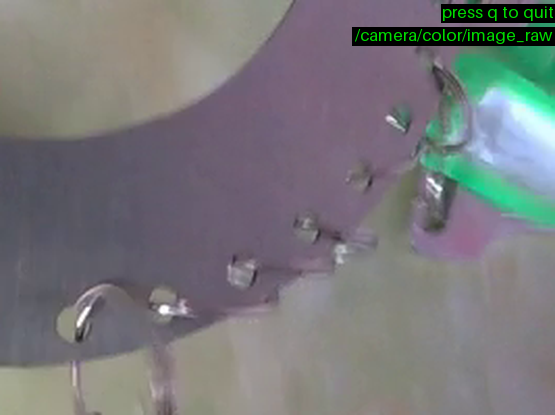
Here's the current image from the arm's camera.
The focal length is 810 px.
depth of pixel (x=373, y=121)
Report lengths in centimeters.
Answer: Close to 14.4cm.
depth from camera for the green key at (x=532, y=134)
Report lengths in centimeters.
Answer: Depth: 14.3cm.
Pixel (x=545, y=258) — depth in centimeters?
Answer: About 17.3cm from the camera.
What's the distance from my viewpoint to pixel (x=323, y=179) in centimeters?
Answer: I'd say 14.1cm.
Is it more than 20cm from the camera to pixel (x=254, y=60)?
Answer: no
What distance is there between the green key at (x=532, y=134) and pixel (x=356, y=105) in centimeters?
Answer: Around 3.1cm.
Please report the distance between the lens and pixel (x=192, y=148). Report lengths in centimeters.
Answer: Maybe 13.3cm.
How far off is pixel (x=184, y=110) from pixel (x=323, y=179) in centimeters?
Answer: ~2.7cm
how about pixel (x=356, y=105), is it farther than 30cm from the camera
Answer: no
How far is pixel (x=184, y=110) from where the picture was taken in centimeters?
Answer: It's roughly 13.3cm from the lens.
